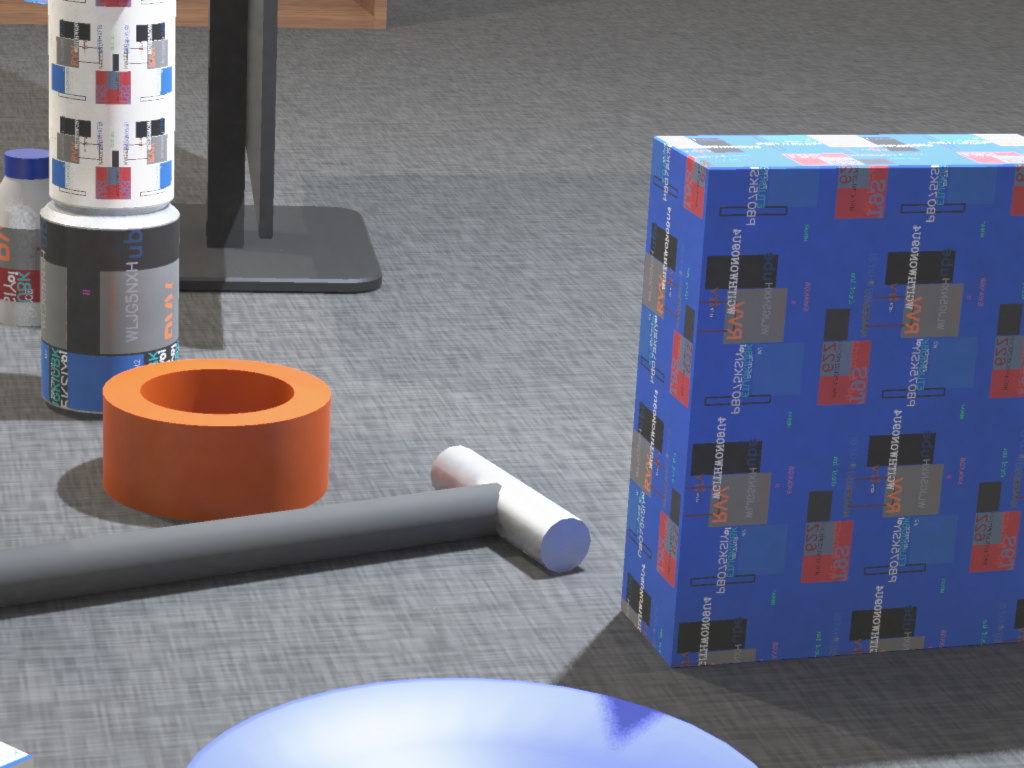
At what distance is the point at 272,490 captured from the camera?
1117 millimetres

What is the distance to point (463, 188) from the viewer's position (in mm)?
1864

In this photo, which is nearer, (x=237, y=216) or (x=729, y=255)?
(x=729, y=255)

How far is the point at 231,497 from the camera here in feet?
3.638

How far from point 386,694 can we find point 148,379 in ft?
1.093

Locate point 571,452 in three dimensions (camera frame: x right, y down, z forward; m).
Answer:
(0.032, 0.036, 1.238)

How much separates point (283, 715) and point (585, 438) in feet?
1.421

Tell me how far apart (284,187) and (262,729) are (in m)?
1.029

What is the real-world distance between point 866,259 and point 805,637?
0.541ft

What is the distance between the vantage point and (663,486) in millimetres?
972

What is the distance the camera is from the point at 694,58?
2584mm

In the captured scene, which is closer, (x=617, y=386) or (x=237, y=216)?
(x=617, y=386)

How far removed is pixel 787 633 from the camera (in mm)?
982

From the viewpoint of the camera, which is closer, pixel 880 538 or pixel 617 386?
pixel 880 538

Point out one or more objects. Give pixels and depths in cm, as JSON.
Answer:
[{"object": "hammer", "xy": [305, 536], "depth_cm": 104.9}, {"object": "can", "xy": [105, 300], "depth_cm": 123.0}]

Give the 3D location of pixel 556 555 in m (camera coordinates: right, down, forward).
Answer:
(0.020, 0.079, 1.066)

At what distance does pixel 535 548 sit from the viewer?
1.065 metres

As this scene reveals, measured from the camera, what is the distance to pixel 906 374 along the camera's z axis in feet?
3.155
